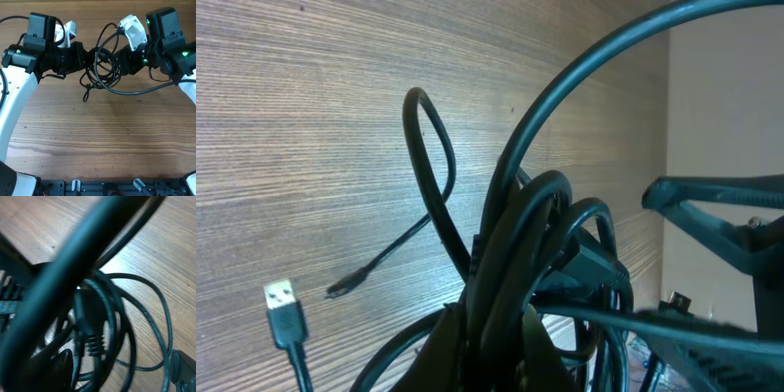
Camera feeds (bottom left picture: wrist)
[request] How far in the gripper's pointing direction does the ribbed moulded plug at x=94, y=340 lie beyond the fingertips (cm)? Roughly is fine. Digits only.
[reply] 1
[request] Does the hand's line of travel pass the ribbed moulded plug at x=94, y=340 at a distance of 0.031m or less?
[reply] Yep.
